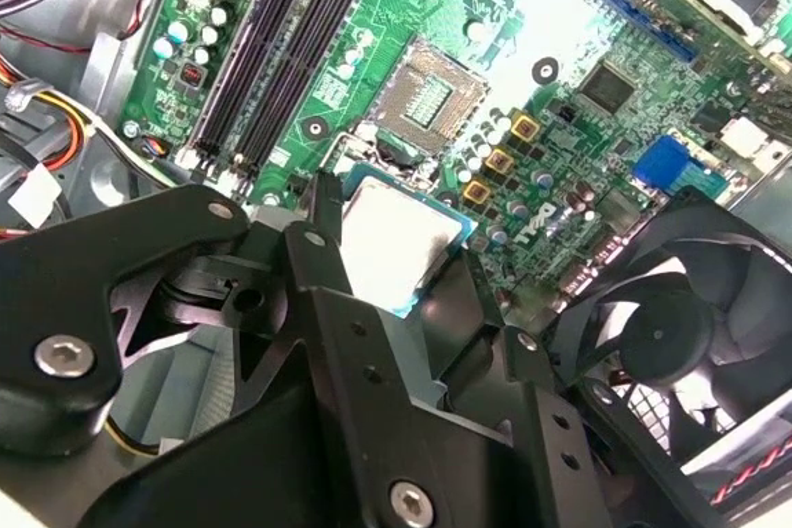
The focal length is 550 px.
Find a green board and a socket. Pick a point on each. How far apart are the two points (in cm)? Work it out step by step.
Green board: at (489, 31), depth ≈ 23.1 cm
Socket: at (427, 90), depth ≈ 24.2 cm
Offset in the image plane ≈ 3.3 cm
Depth offset = 24.2 - 23.1 = 1.1 cm
Total distance = sqrt(offset in the image plane^2 + depth offset^2) = sqrt(3.3^2 + 1.1^2) = 3.5 cm
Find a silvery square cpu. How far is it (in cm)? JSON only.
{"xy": [400, 240], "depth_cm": 15.2}
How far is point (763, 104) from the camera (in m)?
0.228
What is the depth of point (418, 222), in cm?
15.0
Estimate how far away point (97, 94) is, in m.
0.247
